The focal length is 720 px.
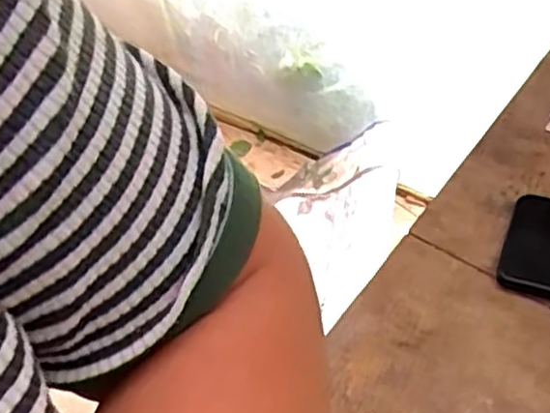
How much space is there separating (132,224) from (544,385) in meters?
0.286

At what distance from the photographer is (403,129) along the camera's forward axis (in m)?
1.502

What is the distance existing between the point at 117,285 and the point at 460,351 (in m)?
0.262

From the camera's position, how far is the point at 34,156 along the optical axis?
0.637 feet

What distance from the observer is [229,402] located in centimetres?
23.2

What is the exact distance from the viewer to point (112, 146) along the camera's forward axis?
0.693 feet

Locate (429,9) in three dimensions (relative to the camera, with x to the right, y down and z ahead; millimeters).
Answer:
(271, -345, 1242)

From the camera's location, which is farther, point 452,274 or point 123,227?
point 452,274

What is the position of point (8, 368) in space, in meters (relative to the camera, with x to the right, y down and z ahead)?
(-0.065, 0.040, 0.191)

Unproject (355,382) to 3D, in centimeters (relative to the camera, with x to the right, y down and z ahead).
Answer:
(4.8, 10.4, 42.0)

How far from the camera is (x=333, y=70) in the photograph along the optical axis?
1.517 meters

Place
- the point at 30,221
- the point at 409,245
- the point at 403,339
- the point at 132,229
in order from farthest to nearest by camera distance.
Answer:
the point at 409,245
the point at 403,339
the point at 132,229
the point at 30,221

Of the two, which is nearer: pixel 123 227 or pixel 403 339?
pixel 123 227

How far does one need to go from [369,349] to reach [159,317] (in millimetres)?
226

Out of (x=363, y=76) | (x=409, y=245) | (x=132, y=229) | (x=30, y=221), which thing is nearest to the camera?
(x=30, y=221)

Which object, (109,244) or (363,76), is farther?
(363,76)

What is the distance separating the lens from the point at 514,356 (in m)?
0.412

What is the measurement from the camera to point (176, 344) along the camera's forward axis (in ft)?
0.781

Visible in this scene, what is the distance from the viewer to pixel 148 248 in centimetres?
22.2

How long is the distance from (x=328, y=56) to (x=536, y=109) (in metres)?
0.988

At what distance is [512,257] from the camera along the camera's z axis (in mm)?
449

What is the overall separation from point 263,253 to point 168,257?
3.6cm

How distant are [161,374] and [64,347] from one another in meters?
0.030
